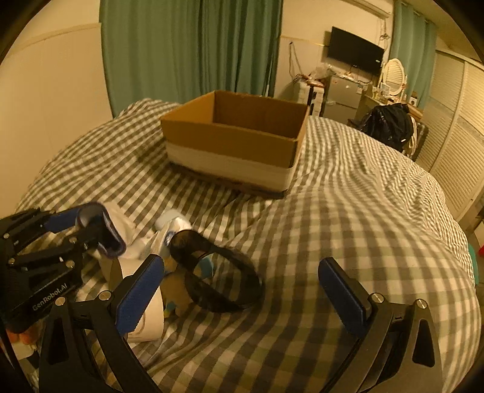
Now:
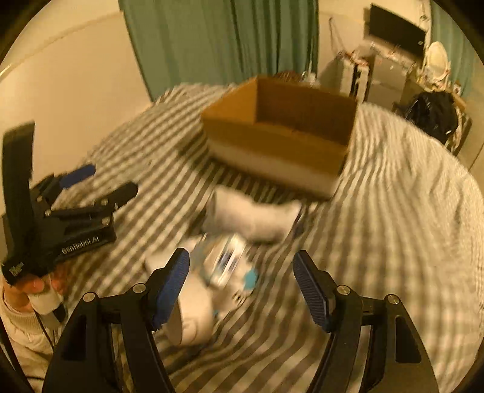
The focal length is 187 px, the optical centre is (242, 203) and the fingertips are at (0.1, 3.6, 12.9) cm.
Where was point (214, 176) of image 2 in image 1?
[170, 180]
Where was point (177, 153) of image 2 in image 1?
[136, 159]
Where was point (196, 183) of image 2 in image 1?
[153, 186]
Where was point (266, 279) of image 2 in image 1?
[224, 265]
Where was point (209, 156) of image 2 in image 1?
[166, 162]
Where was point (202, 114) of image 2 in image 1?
[161, 119]
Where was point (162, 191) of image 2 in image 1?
[118, 191]
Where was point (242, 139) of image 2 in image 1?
[198, 139]
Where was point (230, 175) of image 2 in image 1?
[186, 180]
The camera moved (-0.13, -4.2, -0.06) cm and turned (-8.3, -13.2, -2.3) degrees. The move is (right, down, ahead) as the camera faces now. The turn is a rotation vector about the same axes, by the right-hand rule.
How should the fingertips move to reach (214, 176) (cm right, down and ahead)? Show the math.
Match in image 1: (170, 180)
Lens distortion: small
Without the rotation = (170, 180) rotated by (8.3, 13.2, 2.3) degrees = (216, 152)
Disparity in y = 152 − 176 = -24 px
Pixels from centre = 152 − 203 = -51 px
Depth = (focal length × move down − pixels from centre × move ahead) ÷ disparity = (187 × (-4.2) − (-51) × (-0.06)) ÷ (-24) = (-785.4 − 3.06) ÷ (-24) = -788.46 ÷ (-24) = 32.9 cm
Right of the camera = (x − centre x) × depth ÷ focal length = (214 − 242) × 32.9 ÷ 187 = -4.9 cm
Down from the camera = (y − centre y) × depth ÷ focal length = (176 − 203) × 32.9 ÷ 187 = -4.8 cm
Offset = (right, down, depth) − fingertips = (-4.9, -4.8, 32.9) − (0.1, 3.6, 12.9) = (-5.0, -8.4, 20.0) cm
Is that point where the fingertips would close? no
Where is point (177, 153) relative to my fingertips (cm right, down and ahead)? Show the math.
Match in image 1: (136, 159)
Lens distortion: too large to triangulate
Depth ≈ 32.0 cm
Right of the camera ≈ -11.8 cm
Down from the camera ≈ -9.1 cm
Offset = (right, down, depth) − fingertips = (-11.8, -9.1, 32.0) − (0.1, 3.6, 12.9) = (-11.9, -12.7, 19.1) cm
Is that point where the fingertips would close? no
